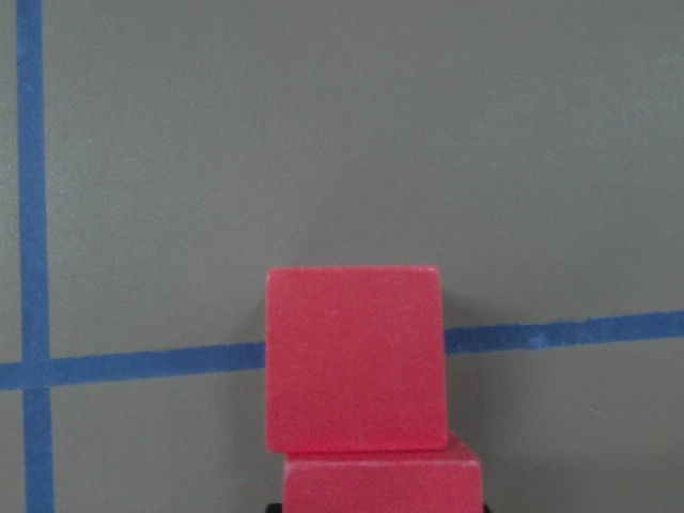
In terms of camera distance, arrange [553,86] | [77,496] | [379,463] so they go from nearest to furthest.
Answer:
[379,463] → [77,496] → [553,86]

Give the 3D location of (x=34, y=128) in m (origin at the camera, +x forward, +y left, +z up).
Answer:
(0.189, 0.118, 0.050)

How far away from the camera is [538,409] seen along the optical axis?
0.604 feet

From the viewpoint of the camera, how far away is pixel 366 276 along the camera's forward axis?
0.14 meters

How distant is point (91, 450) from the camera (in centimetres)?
17.8

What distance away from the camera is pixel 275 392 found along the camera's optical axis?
5.36 inches

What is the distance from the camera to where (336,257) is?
18.8 cm

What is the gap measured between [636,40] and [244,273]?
183mm

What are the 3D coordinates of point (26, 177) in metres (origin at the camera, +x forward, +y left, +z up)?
(0.187, 0.120, 0.031)

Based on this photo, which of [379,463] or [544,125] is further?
[544,125]

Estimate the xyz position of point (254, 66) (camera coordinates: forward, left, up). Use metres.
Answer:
(0.195, 0.034, 0.075)

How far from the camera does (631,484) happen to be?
0.18 metres

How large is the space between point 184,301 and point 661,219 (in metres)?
0.19

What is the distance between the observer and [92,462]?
0.18 m

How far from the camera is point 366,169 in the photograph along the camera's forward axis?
0.630 feet

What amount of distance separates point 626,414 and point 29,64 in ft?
0.87

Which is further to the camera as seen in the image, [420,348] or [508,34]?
[508,34]

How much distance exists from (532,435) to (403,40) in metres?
0.16

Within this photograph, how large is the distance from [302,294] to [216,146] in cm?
8.3

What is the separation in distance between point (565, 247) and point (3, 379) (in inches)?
8.47

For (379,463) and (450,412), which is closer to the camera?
(379,463)

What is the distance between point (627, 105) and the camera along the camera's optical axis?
0.20 m

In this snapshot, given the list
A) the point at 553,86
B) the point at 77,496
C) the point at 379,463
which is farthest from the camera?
the point at 553,86
